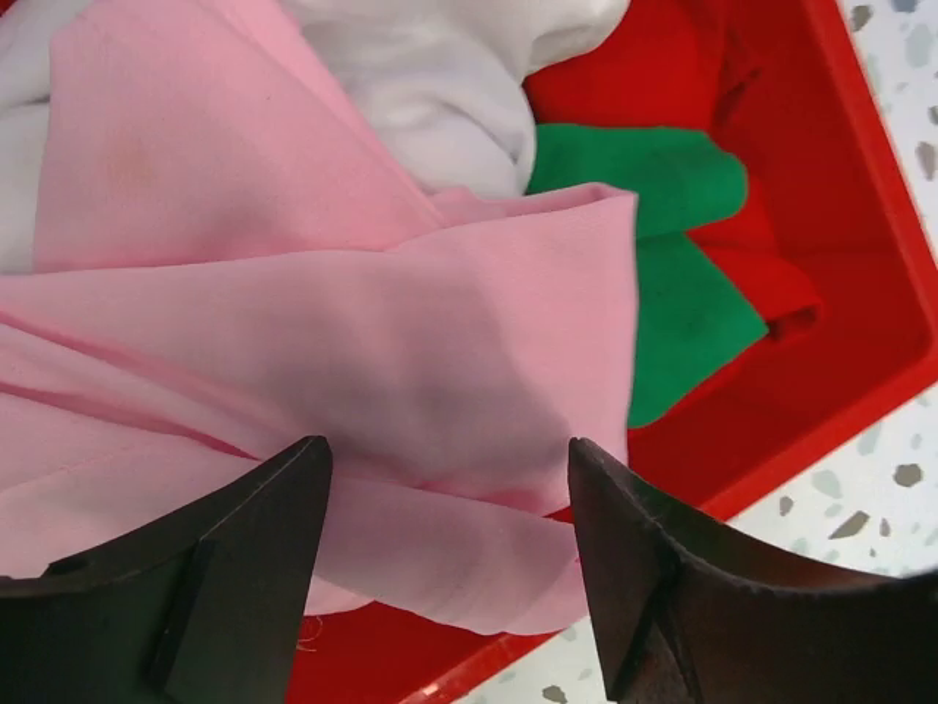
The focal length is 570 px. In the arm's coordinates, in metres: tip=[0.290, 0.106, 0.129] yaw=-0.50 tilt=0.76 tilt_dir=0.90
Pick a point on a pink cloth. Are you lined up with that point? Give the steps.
Pink cloth: pixel (252, 286)
Where the gripper would land if lowered vertically: (446, 451)
Gap right in the picture ≈ -0.046 m
Gap up in the picture ≈ 0.041 m
Picture right, in the arm's axes = (cos(yaw), sin(yaw)) = (cos(-0.50), sin(-0.50)) = (0.878, -0.479)
Picture up, in the arm's axes = (-sin(yaw), cos(yaw)) = (0.479, 0.878)
Move = gap right · picture right + gap up · picture up = -0.046 · (0.878, -0.479) + 0.041 · (0.479, 0.878) = (-0.021, 0.058) m
Target = tip + move = (0.290, 0.106) + (-0.021, 0.058) = (0.269, 0.164) m
Length of the move = √((-0.021)² + 0.058²) = 0.062 m
Lined up (within 0.02 m)? 0.062 ≥ 0.02, so no
